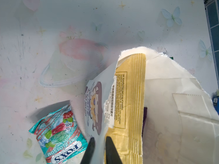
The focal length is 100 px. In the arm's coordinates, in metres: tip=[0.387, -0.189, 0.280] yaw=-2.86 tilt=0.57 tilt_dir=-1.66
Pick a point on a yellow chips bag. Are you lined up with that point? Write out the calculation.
Yellow chips bag: at (130, 95)
Where the gripper would land: (99, 141)
Error right in the image: about 0.047 m
Error up in the image: about 0.040 m
Image right, in the arm's axes = (cos(yaw), sin(yaw)) = (cos(-2.86), sin(-2.86)) = (-0.961, -0.278)
Image up, in the arm's axes = (-sin(yaw), cos(yaw)) = (0.278, -0.961)
Move = error right * image right + error up * image up = 0.047 * (-0.961, -0.278) + 0.040 * (0.278, -0.961) = (-0.034, -0.052) m
New position = tip + move = (0.387, -0.189) + (-0.034, -0.052) = (0.353, -0.241) m
Length of the move = sqrt((-0.034)^2 + (-0.052)^2) = 0.062 m
Lined up (within 0.02 m)? 0.062 >= 0.02, so no
